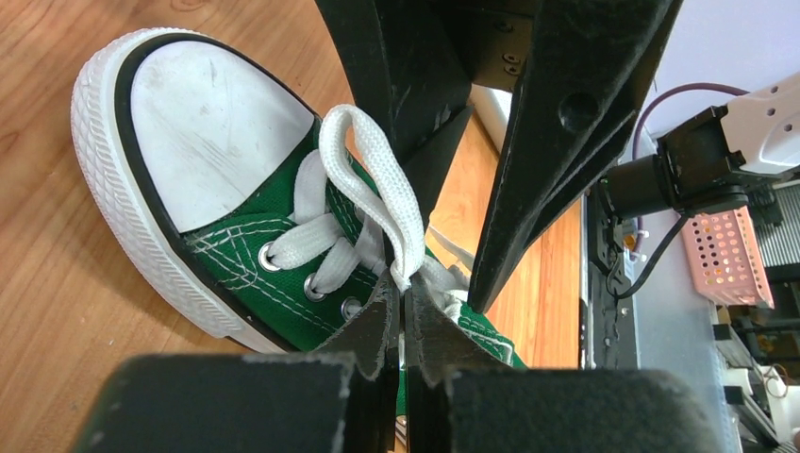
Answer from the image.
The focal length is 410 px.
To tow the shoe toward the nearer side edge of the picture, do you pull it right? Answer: no
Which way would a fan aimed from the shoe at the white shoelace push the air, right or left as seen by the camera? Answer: right
